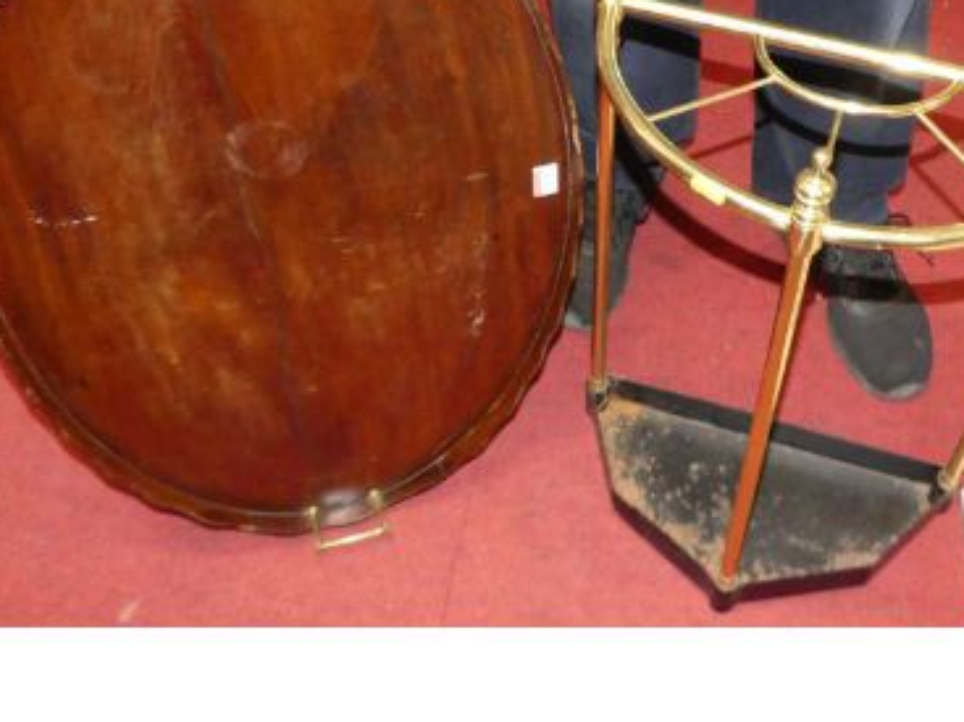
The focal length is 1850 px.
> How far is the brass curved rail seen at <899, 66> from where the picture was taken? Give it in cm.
Around 162.8 cm.
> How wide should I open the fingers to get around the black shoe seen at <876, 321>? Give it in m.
Around 0.112 m.
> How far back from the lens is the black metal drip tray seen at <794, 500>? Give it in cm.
Around 204.2 cm.
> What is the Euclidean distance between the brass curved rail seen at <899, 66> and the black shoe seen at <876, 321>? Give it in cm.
Around 65.7 cm.
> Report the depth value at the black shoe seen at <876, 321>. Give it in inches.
Around 87.7 in.
